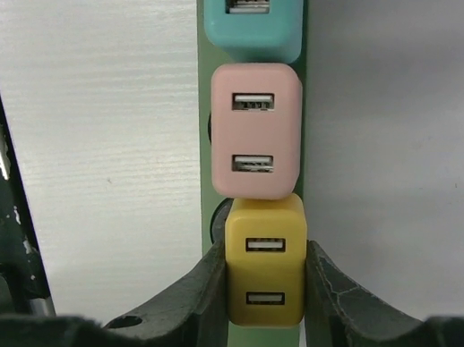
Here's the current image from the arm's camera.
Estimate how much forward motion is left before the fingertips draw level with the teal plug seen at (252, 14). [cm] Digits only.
2
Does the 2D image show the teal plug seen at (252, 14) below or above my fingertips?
Above
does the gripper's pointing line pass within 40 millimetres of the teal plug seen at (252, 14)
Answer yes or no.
No
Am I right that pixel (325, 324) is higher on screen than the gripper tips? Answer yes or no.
No
